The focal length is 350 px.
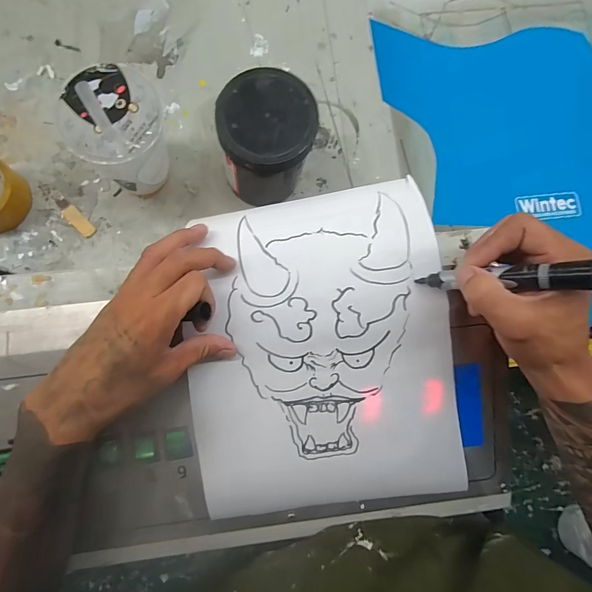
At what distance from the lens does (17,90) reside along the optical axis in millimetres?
494

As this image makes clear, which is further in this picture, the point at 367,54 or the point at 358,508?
the point at 367,54

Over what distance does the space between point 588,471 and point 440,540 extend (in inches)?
5.43

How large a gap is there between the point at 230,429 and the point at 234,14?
0.626m

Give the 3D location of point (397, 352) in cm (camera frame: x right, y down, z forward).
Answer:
(9.3, 5.4, 34.7)

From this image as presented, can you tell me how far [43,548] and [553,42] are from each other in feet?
3.855

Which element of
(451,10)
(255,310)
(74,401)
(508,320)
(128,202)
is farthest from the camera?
(451,10)

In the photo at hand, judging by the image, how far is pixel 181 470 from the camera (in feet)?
1.067

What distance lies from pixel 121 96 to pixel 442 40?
2.325 ft

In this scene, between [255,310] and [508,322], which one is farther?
[255,310]

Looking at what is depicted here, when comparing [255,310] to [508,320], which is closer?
[508,320]

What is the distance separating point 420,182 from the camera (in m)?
0.728

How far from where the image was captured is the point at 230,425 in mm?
328

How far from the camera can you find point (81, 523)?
29.5 cm

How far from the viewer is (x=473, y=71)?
815 millimetres

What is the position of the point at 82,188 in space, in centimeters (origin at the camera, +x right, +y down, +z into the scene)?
(-32.1, -16.0, 49.3)

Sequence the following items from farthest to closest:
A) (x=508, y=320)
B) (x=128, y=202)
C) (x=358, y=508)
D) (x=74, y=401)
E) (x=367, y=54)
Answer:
(x=367, y=54) → (x=128, y=202) → (x=358, y=508) → (x=508, y=320) → (x=74, y=401)

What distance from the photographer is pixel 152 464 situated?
316mm

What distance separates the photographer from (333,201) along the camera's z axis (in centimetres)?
36.8

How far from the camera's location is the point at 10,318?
29.0 cm

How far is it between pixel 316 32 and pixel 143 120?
0.366 m

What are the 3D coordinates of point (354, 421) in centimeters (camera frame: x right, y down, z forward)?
(5.2, 11.9, 34.1)

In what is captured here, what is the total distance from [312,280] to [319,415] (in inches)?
5.01
